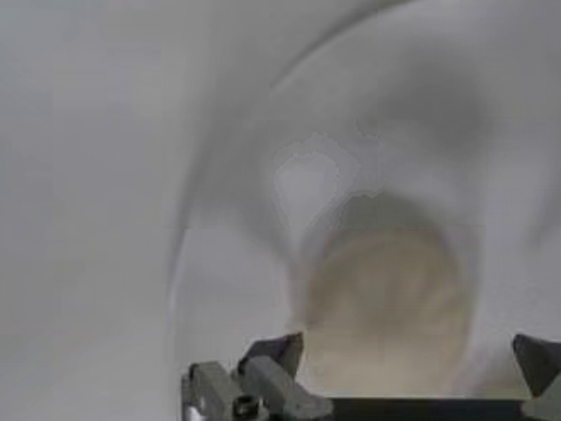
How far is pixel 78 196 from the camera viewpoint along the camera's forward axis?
271mm

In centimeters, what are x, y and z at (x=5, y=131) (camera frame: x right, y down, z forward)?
(-11.9, -3.5, 27.3)

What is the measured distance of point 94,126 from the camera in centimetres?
26.9

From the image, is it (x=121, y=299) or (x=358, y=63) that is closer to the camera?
(x=358, y=63)

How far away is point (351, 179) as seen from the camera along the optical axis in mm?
253

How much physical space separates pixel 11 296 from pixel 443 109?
21.4 cm

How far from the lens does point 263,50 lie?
25.8cm

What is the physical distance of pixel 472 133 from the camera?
0.809 feet

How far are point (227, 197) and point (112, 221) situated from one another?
0.181ft

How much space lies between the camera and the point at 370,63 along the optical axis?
0.796 ft

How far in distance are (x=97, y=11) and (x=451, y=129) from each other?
0.167 metres

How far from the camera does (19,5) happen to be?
0.268 metres

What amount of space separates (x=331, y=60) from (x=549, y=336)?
0.168m

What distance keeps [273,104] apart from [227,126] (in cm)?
2.7

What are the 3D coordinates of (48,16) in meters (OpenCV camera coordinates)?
(-0.100, -0.086, 0.267)

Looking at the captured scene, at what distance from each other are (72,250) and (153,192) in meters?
0.045

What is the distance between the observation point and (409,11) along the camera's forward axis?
0.783 ft

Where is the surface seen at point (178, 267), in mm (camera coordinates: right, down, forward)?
(-44, 26, 263)

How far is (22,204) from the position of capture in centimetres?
27.4
